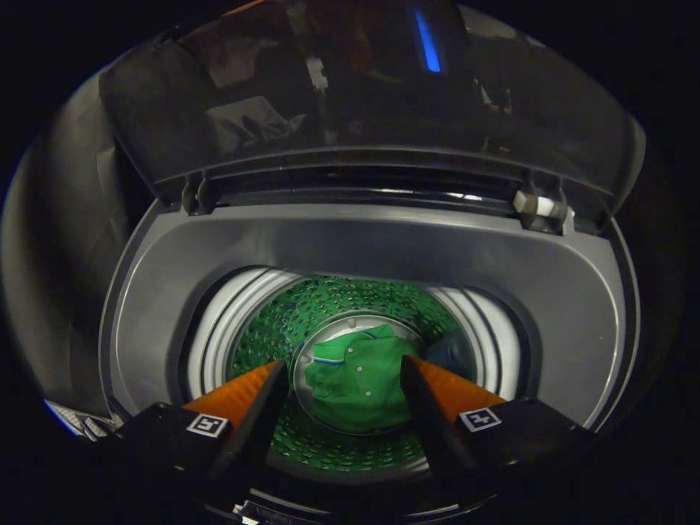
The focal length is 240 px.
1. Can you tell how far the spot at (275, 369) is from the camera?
127 mm
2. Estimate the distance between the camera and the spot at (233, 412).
72 mm
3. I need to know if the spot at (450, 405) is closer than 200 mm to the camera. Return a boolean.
true
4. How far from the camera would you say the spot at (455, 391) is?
91 mm
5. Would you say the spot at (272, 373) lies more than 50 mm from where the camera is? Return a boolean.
true
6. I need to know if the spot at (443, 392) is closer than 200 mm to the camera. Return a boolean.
true
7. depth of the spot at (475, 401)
77 mm
